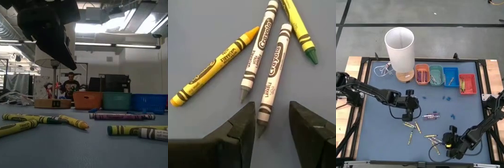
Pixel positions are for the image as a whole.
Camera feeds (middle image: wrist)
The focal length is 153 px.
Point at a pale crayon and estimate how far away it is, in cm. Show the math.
Location: (272, 70)
Edges: (259, 134), (287, 24)
Size in pixels = √((287 − 259)² + (134 − 24)²) = 114 px
True size ≈ 8.7 cm
Distance = focal length × true size / size in pixels = 153 × 8.7 / 114 = 11.7 cm
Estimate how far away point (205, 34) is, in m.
0.137
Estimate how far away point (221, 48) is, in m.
0.131
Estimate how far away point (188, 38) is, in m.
0.138
